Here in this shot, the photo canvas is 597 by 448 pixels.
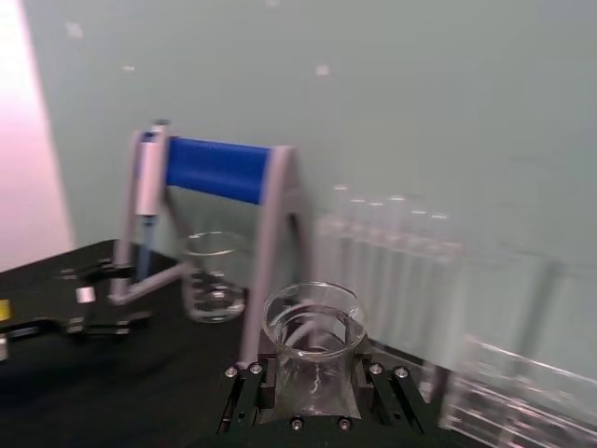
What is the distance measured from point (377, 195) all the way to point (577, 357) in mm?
272

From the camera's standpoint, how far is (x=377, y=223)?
0.418 meters

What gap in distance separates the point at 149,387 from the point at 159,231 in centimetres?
38.8

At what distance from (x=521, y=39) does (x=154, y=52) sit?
21.40 inches

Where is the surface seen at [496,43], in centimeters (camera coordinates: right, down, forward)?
(19.0, -17.1, 34.5)

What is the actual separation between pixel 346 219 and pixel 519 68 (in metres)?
0.226

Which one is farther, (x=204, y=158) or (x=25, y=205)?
(x=25, y=205)

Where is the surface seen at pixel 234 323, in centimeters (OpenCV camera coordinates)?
(-9.3, 14.9, 55.3)

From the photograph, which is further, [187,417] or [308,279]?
[308,279]

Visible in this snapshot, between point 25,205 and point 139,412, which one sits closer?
point 139,412

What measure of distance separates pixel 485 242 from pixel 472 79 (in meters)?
0.171

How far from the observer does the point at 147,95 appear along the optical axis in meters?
0.659

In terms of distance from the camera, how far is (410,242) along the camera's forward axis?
0.397 meters

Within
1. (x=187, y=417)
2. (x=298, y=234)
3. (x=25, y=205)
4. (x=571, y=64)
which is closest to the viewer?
(x=571, y=64)

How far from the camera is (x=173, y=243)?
2.437 ft

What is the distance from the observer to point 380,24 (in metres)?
0.400

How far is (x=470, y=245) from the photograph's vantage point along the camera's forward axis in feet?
1.352

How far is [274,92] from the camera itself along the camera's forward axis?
50.5 centimetres

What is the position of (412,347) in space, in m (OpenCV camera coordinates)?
(0.156, 0.165, 0.488)

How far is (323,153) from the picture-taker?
0.490 meters

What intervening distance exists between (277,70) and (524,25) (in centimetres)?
28.5

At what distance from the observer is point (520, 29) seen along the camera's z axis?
0.332 m

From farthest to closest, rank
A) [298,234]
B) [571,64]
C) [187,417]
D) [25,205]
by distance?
1. [25,205]
2. [298,234]
3. [187,417]
4. [571,64]
